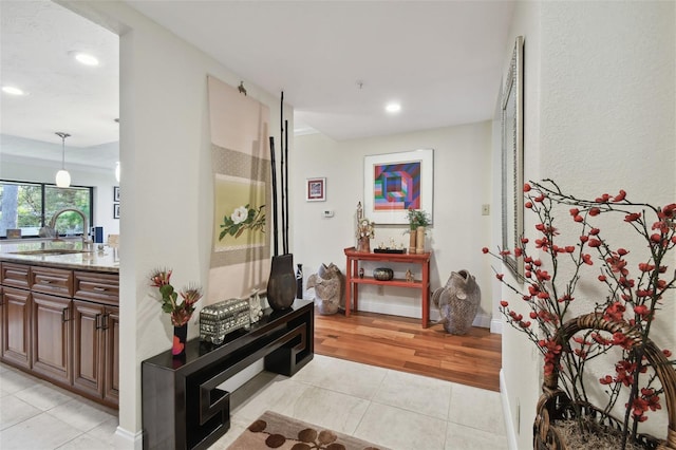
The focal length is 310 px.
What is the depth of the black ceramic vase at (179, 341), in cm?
169.7
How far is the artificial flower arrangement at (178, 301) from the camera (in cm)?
169.0
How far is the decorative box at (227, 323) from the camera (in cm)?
187.3
